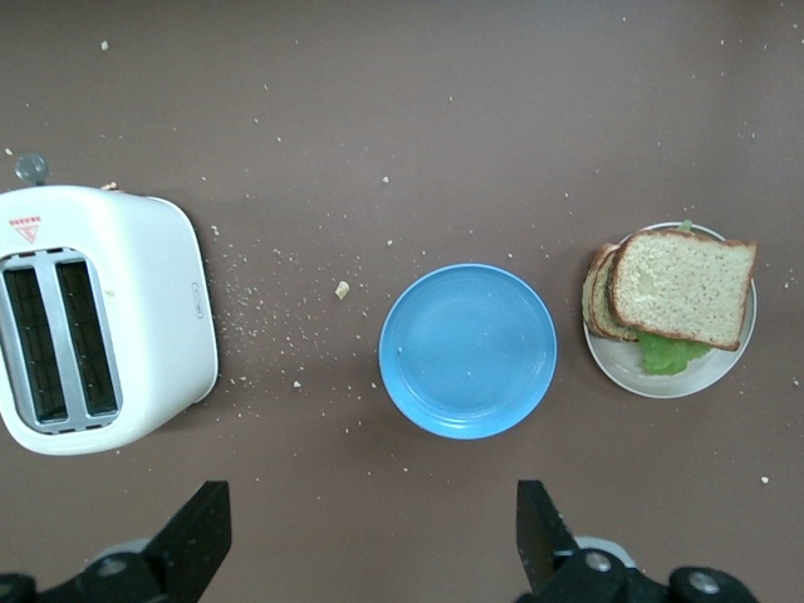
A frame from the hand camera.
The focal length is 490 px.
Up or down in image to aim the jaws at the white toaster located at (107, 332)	up
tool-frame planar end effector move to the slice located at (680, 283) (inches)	right by 11.4, then up by 2.2
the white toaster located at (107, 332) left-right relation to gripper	left
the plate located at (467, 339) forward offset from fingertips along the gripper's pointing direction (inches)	15.4
